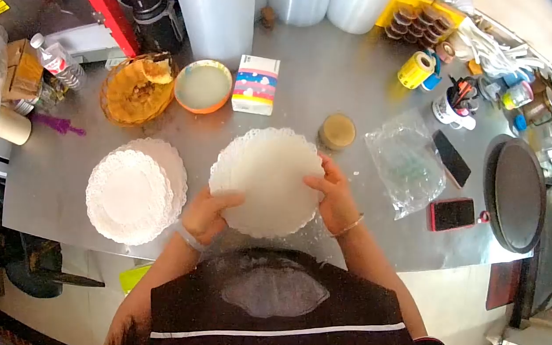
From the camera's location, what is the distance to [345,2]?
1.906ft

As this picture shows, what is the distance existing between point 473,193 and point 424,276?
992 mm

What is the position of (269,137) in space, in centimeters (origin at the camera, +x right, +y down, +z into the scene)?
(-1.0, -5.1, 38.7)

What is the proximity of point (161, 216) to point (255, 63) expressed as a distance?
36.6 centimetres

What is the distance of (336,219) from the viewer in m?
0.414

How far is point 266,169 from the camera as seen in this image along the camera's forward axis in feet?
1.337

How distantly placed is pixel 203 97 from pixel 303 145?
0.310 metres

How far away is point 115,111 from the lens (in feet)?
1.727

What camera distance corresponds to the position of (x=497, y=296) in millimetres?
1255

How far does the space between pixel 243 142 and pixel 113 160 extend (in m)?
0.308

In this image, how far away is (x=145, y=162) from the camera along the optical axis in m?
0.482

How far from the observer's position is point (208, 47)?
0.507 meters

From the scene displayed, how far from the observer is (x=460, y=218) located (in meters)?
0.591

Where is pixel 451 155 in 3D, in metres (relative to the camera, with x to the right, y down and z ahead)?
(0.473, -0.052, 0.617)

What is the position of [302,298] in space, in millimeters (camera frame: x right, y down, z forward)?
(29, 132, 262)

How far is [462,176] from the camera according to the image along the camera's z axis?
61.4 cm
